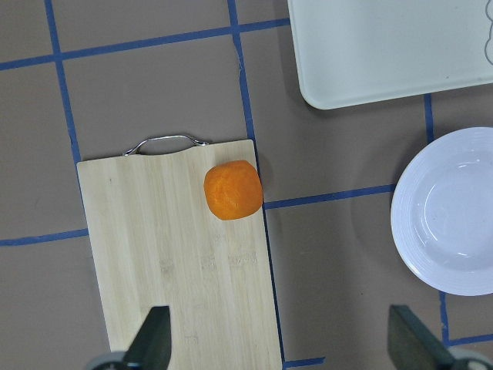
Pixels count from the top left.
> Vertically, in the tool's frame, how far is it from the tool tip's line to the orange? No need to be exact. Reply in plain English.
Shift 3cm up to line up.
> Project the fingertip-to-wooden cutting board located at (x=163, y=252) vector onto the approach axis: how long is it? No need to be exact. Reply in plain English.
33cm more.
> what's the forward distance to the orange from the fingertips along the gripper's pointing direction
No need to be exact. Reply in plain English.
Roughly 26cm ahead of the tips.
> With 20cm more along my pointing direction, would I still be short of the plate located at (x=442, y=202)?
Yes.
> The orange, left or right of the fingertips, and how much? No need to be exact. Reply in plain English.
3cm left or so.
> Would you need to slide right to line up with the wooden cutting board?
No.
